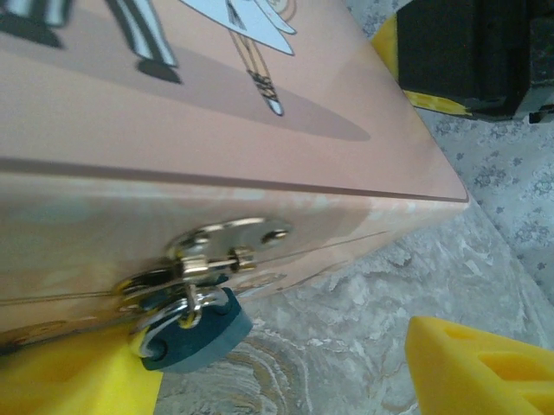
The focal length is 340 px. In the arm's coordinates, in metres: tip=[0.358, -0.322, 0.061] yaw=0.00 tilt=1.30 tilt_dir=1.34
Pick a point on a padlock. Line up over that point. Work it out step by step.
Padlock: pixel (198, 334)
Where the gripper would land: (206, 375)
Gap right in the picture ~ -0.027 m
Gap up in the picture ~ -0.009 m (as if seen from straight overhead; perspective puts the point's pixel above the landing spot)
Picture right, in the arm's axes = (cos(yaw), sin(yaw)) = (cos(0.00), sin(0.00)) = (1.000, 0.000)
Picture up, in the arm's axes = (-sin(yaw), cos(yaw)) = (0.000, 1.000)
Move = gap right * picture right + gap up * picture up = -0.027 * (1.000, 0.000) + (-0.009) * (0.000, 1.000) = (-0.027, -0.009) m
Goal = tip + move = (0.358, -0.322) + (-0.027, -0.009) = (0.331, -0.331) m
Distance to move = sqrt((-0.027)**2 + (-0.009)**2) = 0.028 m
Lined up to begin with (within 0.02 m)? 0.028 >= 0.02, so no
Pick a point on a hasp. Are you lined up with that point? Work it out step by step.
Hasp: pixel (227, 243)
Where the gripper would land: (206, 375)
Gap right in the picture ~ -0.036 m (as if seen from straight overhead; perspective puts the point's pixel right of the landing spot)
Gap up in the picture ~ -0.002 m
Picture right, in the arm's axes = (cos(yaw), sin(yaw)) = (cos(0.00), sin(0.00)) = (1.000, 0.000)
Picture up, in the arm's axes = (-sin(yaw), cos(yaw)) = (0.000, 1.000)
Move = gap right * picture right + gap up * picture up = -0.036 * (1.000, 0.000) + (-0.002) * (0.000, 1.000) = (-0.036, -0.002) m
Goal = tip + move = (0.358, -0.322) + (-0.036, -0.002) = (0.322, -0.324) m
Distance to move = sqrt((-0.036)**2 + (-0.002)**2) = 0.036 m
Lined up (within 0.02 m)? 0.036 >= 0.02, so no
